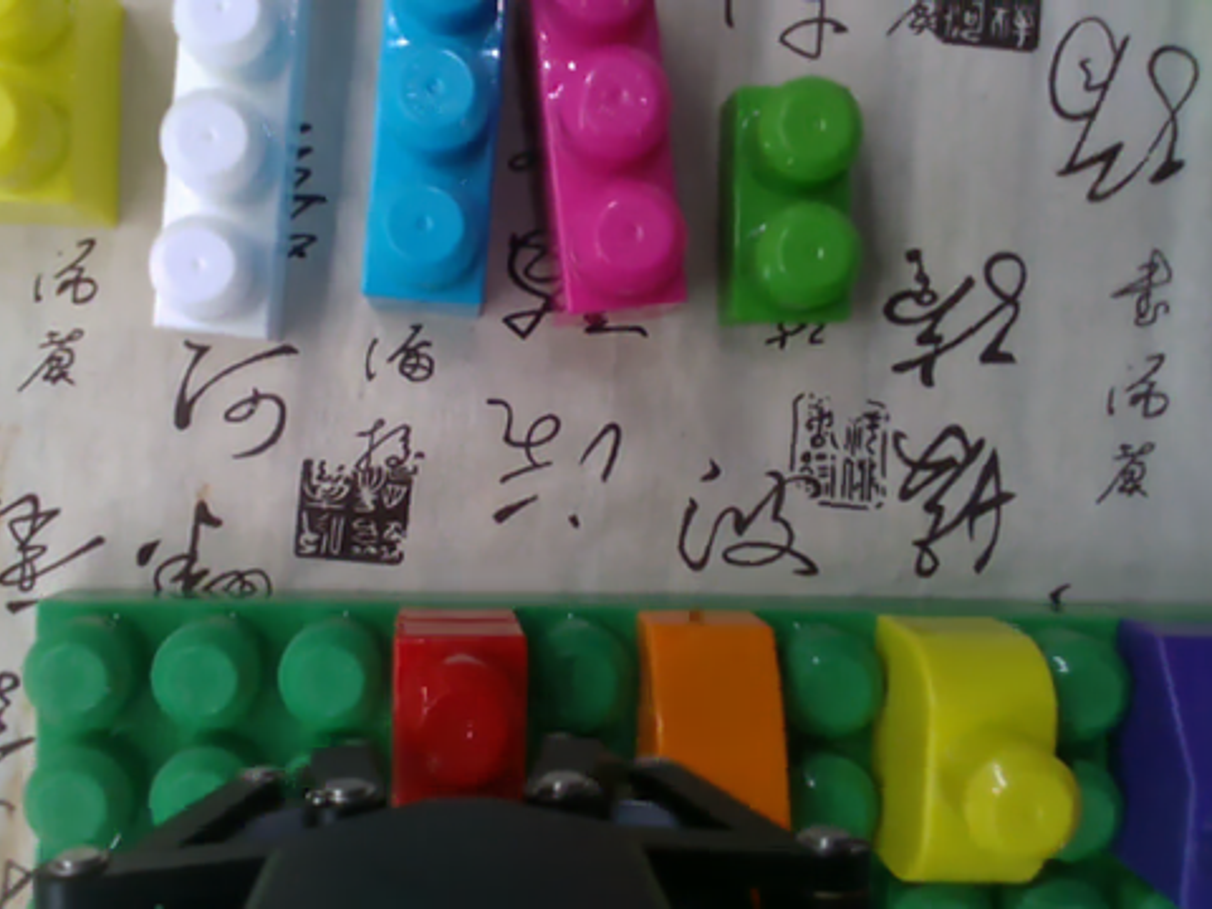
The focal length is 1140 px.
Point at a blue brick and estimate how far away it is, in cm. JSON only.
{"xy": [430, 87], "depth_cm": 26.6}
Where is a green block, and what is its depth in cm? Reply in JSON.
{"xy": [789, 124], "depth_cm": 28.7}
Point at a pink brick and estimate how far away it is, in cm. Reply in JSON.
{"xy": [614, 215], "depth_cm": 26.7}
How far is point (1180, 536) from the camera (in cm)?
32.7
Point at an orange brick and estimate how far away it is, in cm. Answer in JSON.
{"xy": [710, 672], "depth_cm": 27.7}
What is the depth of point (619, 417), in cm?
32.3
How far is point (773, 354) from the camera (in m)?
0.324
